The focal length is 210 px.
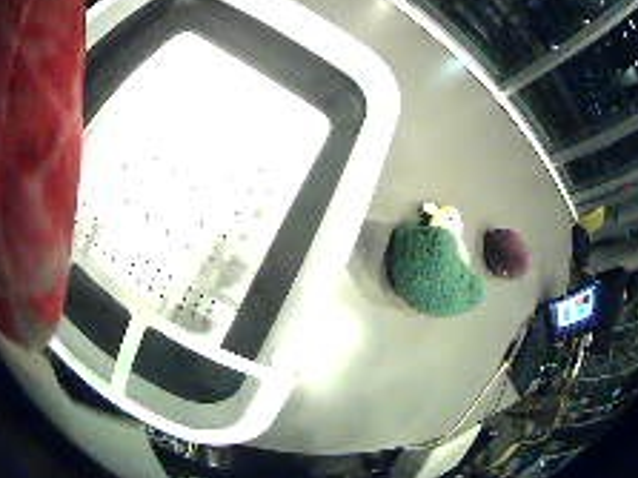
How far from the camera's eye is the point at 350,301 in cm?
29.3

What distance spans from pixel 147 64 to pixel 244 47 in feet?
0.427

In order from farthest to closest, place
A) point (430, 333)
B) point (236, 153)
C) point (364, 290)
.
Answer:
point (430, 333)
point (364, 290)
point (236, 153)

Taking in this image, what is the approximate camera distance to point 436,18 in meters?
0.969

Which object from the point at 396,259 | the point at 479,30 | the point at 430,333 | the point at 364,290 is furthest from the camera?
the point at 479,30

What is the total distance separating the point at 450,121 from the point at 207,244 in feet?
1.635

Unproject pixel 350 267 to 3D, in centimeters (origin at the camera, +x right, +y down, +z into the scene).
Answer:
(4.0, 3.9, 29.2)

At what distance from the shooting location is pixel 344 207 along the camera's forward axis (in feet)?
0.483

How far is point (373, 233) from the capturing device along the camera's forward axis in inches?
11.87

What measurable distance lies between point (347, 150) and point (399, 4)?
1.716 m

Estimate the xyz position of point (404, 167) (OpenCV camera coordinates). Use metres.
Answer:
(0.141, -0.109, 0.320)

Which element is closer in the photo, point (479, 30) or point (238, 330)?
point (238, 330)

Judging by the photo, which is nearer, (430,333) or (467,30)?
(430,333)

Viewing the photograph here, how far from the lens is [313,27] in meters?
0.138

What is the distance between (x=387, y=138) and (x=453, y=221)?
206 mm

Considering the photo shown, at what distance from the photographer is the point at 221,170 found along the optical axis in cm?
20.5

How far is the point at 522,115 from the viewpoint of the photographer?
1344mm

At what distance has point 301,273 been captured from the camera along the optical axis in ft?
0.503

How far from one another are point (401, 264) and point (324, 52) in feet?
0.826

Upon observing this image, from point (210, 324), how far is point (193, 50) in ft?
1.042

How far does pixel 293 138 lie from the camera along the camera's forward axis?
0.227m

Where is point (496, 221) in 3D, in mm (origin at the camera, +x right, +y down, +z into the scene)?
(408, -3, 417)

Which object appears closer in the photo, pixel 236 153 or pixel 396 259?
pixel 236 153
